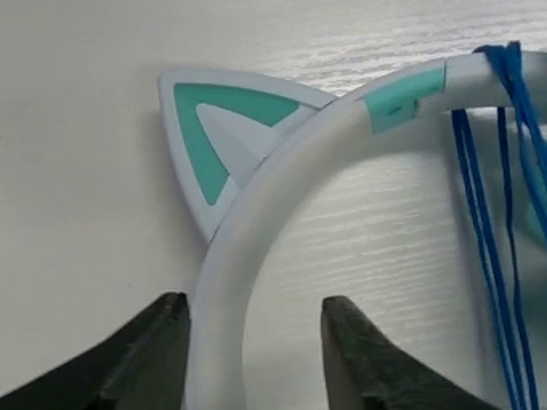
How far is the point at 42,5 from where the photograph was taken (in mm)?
205

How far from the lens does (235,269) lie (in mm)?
177

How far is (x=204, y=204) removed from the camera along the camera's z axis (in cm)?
17.5

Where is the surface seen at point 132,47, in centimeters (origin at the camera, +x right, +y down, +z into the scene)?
(-4.5, -5.0, 20.4)

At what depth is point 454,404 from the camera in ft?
0.26

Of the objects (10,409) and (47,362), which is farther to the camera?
(47,362)

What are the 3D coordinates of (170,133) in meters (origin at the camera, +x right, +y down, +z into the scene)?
(-0.029, -0.020, 0.180)

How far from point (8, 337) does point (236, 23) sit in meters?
0.12

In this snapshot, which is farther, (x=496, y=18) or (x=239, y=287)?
(x=496, y=18)

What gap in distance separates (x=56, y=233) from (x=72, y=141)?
0.096 feet

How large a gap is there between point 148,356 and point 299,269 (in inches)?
3.68

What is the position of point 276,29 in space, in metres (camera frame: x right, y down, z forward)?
(0.001, -0.056, 0.206)

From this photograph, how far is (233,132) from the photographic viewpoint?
0.18 metres

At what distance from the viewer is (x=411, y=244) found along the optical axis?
0.649 ft

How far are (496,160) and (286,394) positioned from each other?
100mm

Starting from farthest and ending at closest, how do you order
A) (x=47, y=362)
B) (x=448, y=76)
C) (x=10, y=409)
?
1. (x=47, y=362)
2. (x=448, y=76)
3. (x=10, y=409)

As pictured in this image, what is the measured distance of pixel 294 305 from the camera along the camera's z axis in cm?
19.5

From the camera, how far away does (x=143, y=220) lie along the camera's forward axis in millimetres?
197

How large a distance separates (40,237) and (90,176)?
0.080 feet

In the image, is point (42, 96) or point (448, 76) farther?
point (42, 96)

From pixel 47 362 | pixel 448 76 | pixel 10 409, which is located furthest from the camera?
pixel 47 362

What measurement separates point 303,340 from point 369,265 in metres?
0.03

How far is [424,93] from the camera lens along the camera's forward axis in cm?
17.0
